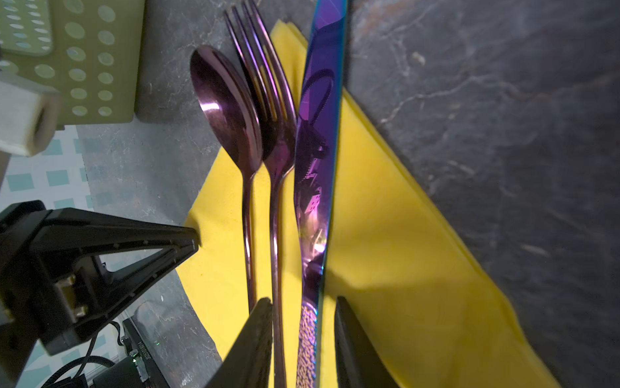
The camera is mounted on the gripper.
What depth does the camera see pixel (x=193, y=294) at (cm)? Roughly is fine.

20cm

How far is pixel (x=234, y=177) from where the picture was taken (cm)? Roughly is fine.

13cm

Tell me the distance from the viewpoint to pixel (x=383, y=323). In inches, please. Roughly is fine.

3in

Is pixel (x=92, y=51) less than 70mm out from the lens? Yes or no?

No

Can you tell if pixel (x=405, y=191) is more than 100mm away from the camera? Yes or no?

No

